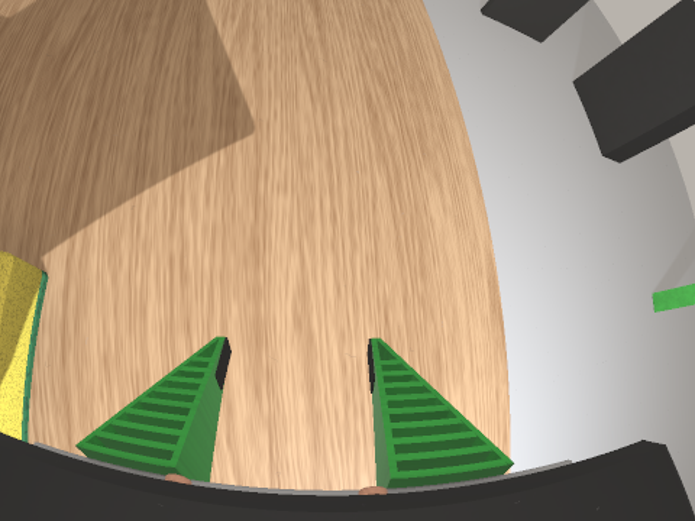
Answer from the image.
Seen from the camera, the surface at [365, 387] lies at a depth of 170 millimetres.
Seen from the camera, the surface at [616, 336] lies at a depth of 1488 millimetres.
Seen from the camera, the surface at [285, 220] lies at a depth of 175 millimetres.
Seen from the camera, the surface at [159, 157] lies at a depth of 159 millimetres.
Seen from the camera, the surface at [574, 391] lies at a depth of 1291 millimetres.
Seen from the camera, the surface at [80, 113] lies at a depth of 147 millimetres.
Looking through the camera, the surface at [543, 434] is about 1183 millimetres away.
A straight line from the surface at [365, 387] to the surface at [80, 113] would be 207 millimetres long.
